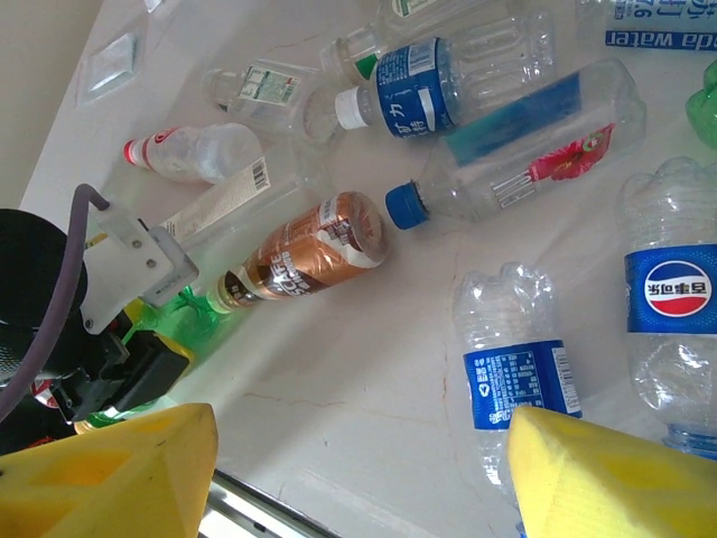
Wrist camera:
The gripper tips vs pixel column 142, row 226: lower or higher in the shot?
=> Lower
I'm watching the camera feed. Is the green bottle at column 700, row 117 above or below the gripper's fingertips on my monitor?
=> Above
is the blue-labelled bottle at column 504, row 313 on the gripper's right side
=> Yes
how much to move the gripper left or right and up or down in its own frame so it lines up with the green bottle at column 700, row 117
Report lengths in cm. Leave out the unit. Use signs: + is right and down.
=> 19.1, -3.8
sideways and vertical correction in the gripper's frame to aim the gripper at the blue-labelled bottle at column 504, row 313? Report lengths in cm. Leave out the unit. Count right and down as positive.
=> 7.6, 5.3
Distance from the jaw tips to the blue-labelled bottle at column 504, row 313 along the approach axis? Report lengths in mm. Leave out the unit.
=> 129
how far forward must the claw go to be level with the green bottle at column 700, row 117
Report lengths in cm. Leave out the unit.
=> 19.1
